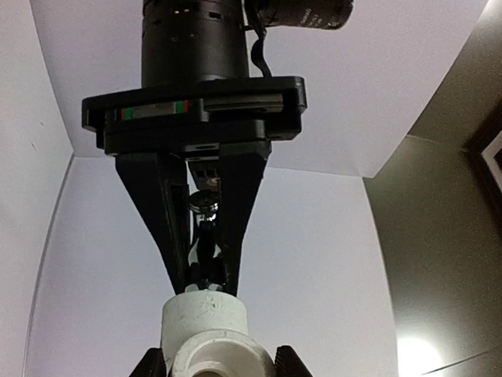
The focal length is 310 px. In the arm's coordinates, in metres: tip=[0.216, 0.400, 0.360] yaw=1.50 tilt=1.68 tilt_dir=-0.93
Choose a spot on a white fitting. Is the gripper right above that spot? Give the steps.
White fitting: pixel (222, 374)
Where the gripper would land: (227, 357)
Error right in the picture ≈ -0.003 m
Error up in the picture ≈ 0.007 m (measured parallel to the ground, though from here the point appears below the landing spot)
Picture right, in the arm's axes = (cos(yaw), sin(yaw)) = (cos(1.50), sin(1.50)) = (0.071, 0.997)
Picture up, in the arm's axes = (-sin(yaw), cos(yaw)) = (-0.997, 0.071)
Move = error right * picture right + error up * picture up = -0.003 * (0.071, 0.997) + 0.007 * (-0.997, 0.071) = (-0.007, -0.002) m
Goal = tip + move = (0.216, 0.400) + (-0.007, -0.002) = (0.209, 0.398) m
Length of the move = sqrt((-0.007)^2 + (-0.002)^2) = 0.007 m
Lined up (within 0.02 m)? 0.007 < 0.02, so yes
